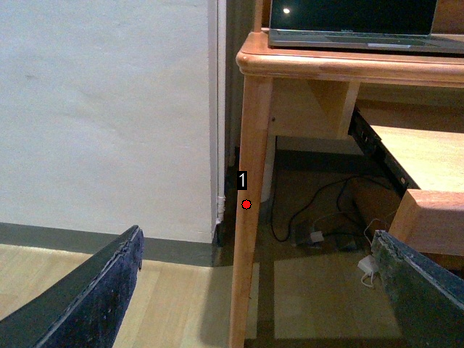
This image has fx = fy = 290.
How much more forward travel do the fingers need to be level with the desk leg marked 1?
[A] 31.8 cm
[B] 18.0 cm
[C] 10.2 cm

A

